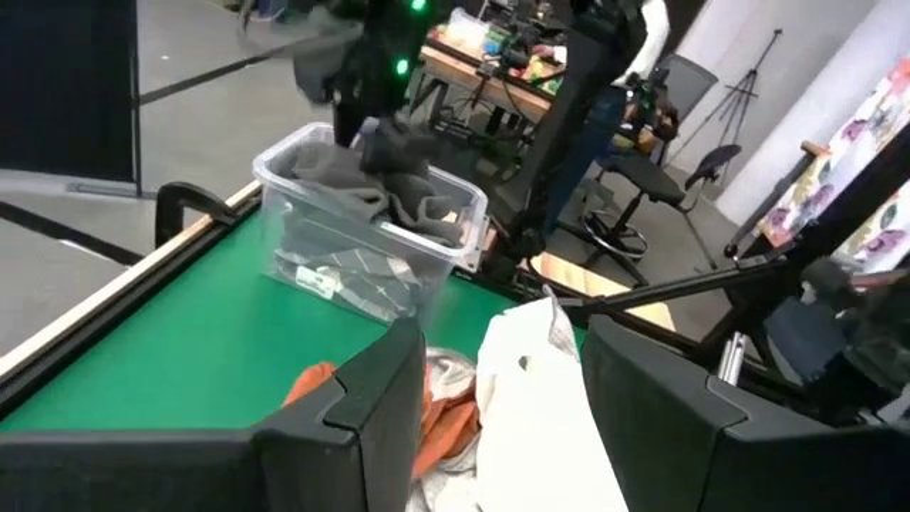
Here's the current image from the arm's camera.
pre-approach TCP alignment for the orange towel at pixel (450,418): 2.0 centimetres to the left, then 22.2 centimetres down
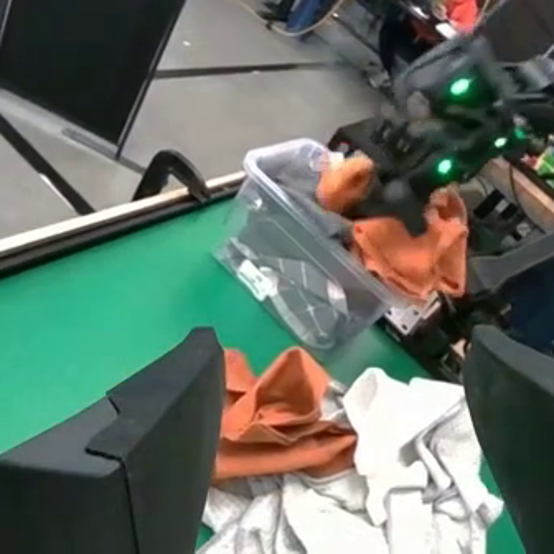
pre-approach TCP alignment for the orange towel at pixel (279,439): 2.3 centimetres to the left, then 23.8 centimetres down
